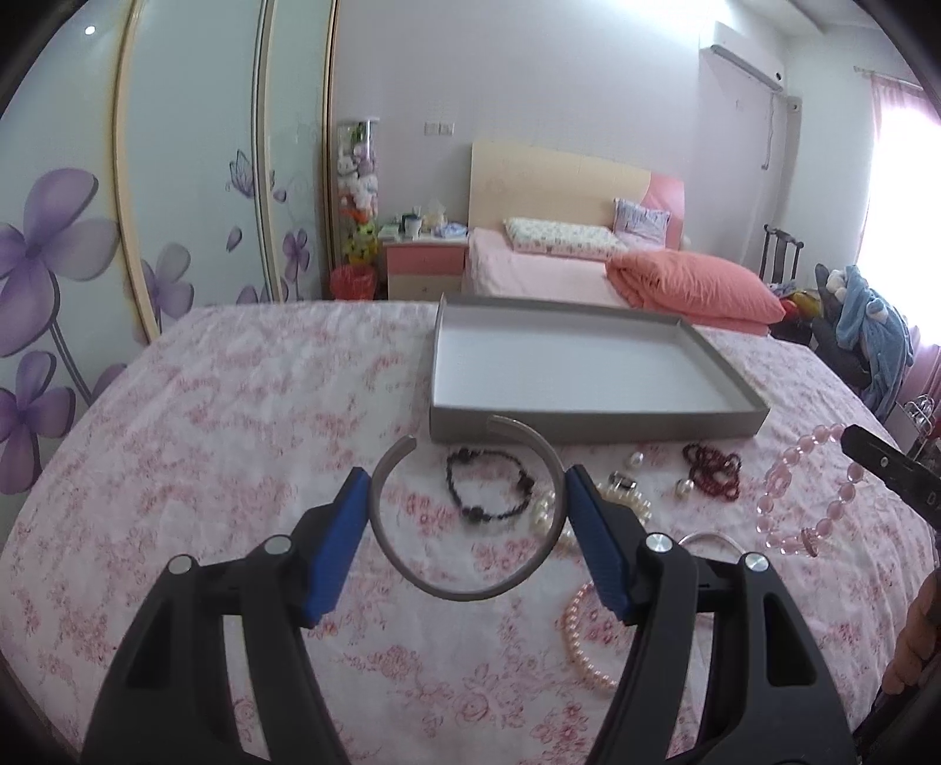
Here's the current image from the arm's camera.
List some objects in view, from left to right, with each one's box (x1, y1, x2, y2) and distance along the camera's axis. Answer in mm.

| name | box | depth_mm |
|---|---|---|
| pink nightstand | [385, 237, 468, 302] | 1929 |
| white rectangular tray | [430, 295, 769, 444] | 350 |
| black bead bracelet | [446, 447, 535, 524] | 232 |
| floral pillow | [505, 218, 626, 261] | 1748 |
| white pearl bracelet | [531, 473, 652, 551] | 228 |
| pink pearl necklace | [563, 581, 618, 691] | 148 |
| pink folded quilt | [606, 250, 785, 334] | 1089 |
| floral pillow | [613, 198, 671, 249] | 1942 |
| pearl earring | [675, 479, 695, 500] | 227 |

